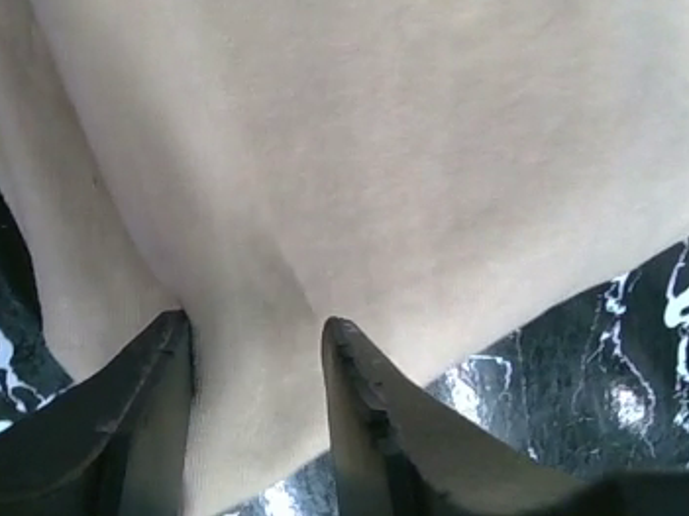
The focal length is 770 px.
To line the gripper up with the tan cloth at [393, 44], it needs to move 2.8 cm right.
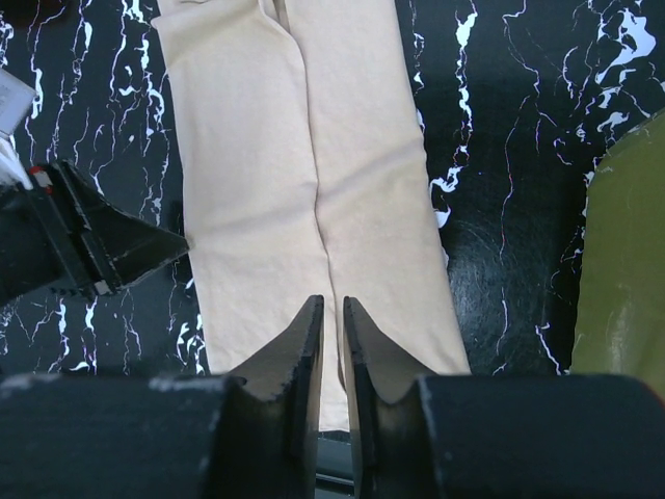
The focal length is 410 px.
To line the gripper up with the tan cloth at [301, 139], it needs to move 2.8 cm left.
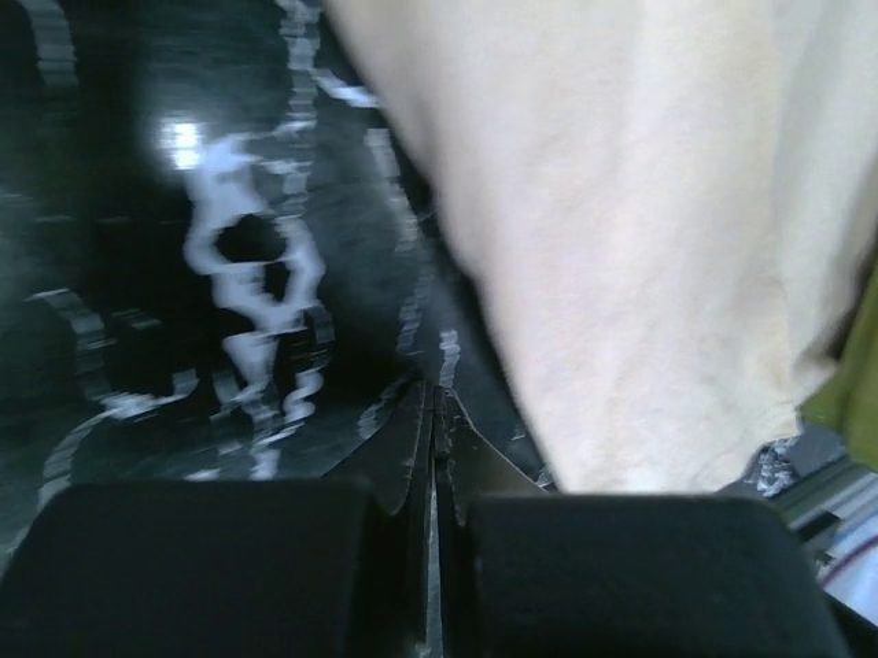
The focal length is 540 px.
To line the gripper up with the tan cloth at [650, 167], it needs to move 6.7 cm right.
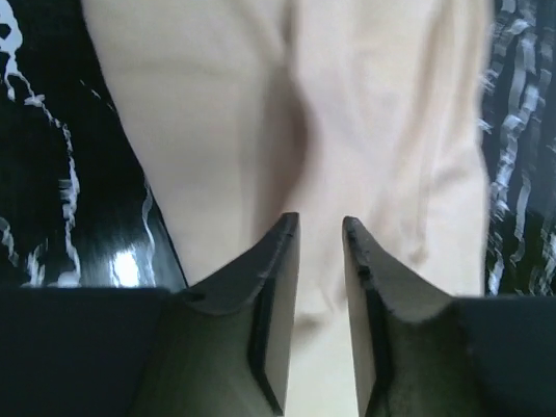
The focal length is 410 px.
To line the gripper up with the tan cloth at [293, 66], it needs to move 1.3 cm left.
